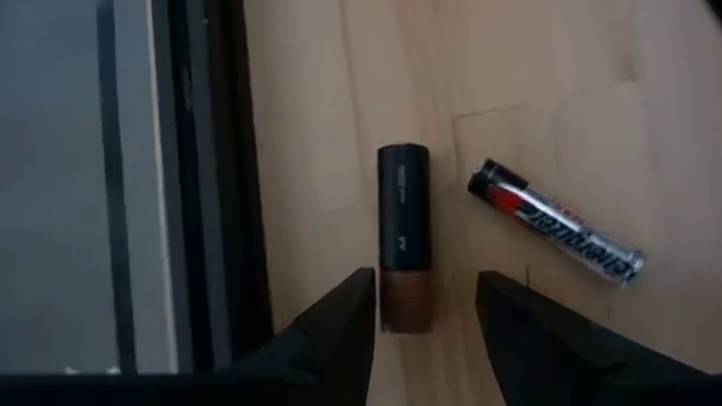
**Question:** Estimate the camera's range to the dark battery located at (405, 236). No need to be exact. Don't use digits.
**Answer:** Ten centimetres.

